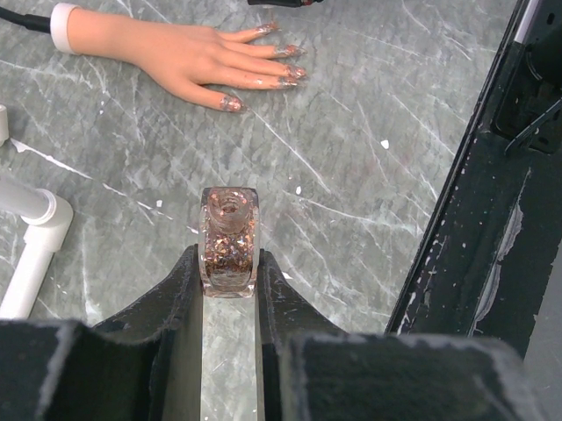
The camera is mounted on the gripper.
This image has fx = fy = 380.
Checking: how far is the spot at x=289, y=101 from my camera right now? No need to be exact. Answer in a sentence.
The spot at x=289, y=101 sits 0.41 m from the camera.
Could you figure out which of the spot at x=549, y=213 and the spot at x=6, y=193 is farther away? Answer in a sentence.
As for the spot at x=549, y=213 and the spot at x=6, y=193, the farther away is the spot at x=549, y=213.
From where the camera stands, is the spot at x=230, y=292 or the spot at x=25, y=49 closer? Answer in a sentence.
Between the spot at x=230, y=292 and the spot at x=25, y=49, the one closer to the camera is the spot at x=230, y=292.
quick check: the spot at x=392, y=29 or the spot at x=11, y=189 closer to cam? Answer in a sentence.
Looking at the spot at x=392, y=29 and the spot at x=11, y=189, the camera sits closer to the spot at x=11, y=189.
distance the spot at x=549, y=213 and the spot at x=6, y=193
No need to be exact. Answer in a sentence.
The spot at x=6, y=193 lies at a distance from the spot at x=549, y=213 of about 0.50 m.
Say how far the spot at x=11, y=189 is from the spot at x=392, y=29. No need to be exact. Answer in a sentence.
The straight-line distance between the spot at x=11, y=189 and the spot at x=392, y=29 is 0.42 m.
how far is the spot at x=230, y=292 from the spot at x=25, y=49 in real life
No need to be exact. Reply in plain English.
Straight-line distance, the spot at x=25, y=49 to the spot at x=230, y=292: 0.46 m.
